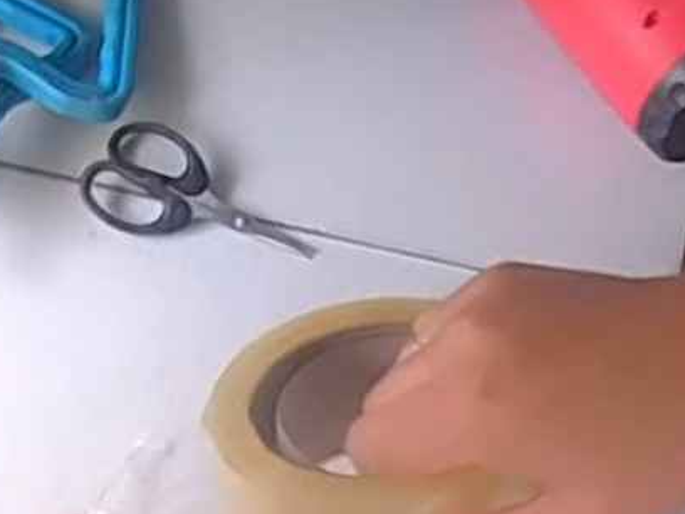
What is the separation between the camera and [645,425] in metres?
0.329

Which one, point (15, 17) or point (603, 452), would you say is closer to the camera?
point (603, 452)

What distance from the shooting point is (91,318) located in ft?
1.779

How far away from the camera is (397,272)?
559 millimetres

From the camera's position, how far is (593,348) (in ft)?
1.100

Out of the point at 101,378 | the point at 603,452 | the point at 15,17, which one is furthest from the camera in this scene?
the point at 15,17

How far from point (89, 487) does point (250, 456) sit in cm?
16.5

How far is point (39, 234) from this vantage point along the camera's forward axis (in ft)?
1.839

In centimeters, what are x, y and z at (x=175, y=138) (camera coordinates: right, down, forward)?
(-8.0, -5.6, 56.8)

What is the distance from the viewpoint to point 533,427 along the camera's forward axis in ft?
1.072

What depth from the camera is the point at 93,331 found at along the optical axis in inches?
21.23

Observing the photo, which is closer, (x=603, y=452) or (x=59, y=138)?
(x=603, y=452)

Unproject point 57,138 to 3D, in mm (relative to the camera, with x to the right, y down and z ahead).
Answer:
(-138, -57, 576)

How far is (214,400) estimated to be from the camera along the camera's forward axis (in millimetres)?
384

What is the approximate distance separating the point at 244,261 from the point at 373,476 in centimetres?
21.7

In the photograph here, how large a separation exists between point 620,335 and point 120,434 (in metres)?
0.255

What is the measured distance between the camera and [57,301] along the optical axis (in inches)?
21.53

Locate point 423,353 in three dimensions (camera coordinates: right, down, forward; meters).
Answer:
(0.024, 0.028, 0.348)

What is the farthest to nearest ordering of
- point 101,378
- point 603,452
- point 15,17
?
point 15,17 > point 101,378 > point 603,452

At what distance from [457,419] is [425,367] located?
0.021 metres

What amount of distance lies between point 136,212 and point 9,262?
0.212 ft

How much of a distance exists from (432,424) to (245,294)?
223 mm
